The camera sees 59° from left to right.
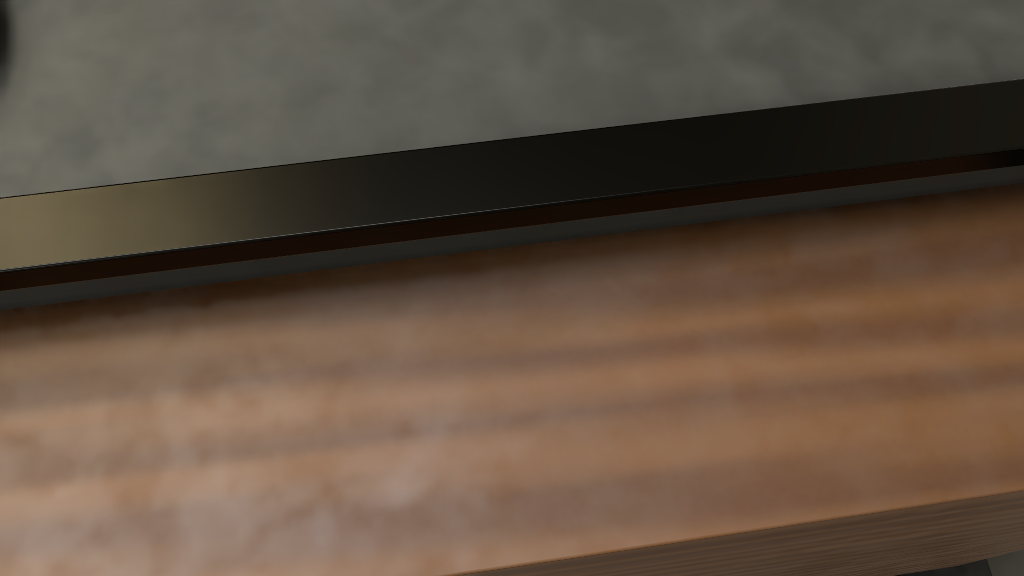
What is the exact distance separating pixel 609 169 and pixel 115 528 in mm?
367

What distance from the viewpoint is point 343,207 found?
526 mm

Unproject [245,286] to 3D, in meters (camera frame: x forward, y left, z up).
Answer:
(0.603, 0.179, 0.001)

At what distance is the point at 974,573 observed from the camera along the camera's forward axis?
1.432 metres

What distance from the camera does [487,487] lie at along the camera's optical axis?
1.810ft

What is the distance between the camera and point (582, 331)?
59.3cm

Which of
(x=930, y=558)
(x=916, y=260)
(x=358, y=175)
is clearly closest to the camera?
(x=358, y=175)

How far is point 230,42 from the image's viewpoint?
0.597 m

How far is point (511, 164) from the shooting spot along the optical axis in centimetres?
53.9

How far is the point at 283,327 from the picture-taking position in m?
0.592

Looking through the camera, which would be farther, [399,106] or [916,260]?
[916,260]

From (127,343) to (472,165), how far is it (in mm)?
257

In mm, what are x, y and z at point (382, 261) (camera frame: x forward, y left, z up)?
(610, 88, 18)

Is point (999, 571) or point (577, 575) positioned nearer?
point (577, 575)

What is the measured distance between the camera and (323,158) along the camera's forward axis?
0.563 meters

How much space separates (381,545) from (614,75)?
0.332 metres

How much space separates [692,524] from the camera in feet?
1.786

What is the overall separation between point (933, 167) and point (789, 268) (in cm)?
11.0

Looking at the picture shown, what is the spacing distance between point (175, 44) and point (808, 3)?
1.408 feet

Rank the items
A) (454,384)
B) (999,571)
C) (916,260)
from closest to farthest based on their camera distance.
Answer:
(454,384)
(916,260)
(999,571)

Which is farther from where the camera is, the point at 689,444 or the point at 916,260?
the point at 916,260

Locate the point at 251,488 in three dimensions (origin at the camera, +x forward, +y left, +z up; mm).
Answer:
(550, 159, -123)

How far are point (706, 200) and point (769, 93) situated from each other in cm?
9.4
